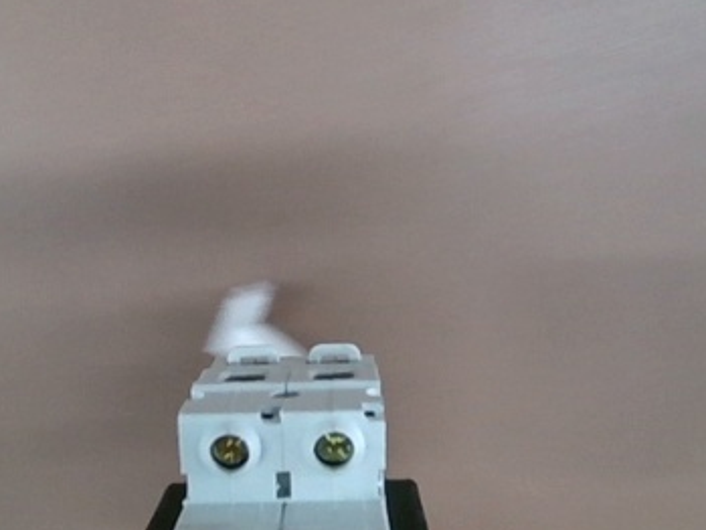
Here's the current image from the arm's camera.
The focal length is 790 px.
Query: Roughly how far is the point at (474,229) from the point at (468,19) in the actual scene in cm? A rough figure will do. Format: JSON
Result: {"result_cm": 7}
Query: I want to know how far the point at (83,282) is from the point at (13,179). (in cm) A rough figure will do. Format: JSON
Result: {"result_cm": 5}
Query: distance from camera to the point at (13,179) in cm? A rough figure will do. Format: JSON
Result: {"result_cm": 28}
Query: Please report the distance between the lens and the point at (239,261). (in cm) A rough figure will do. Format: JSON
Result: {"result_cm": 28}
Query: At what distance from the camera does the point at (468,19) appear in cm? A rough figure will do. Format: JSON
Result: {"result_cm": 26}
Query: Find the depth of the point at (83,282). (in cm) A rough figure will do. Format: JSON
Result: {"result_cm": 29}
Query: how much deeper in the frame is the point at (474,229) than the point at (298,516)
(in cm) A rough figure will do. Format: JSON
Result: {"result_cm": 14}
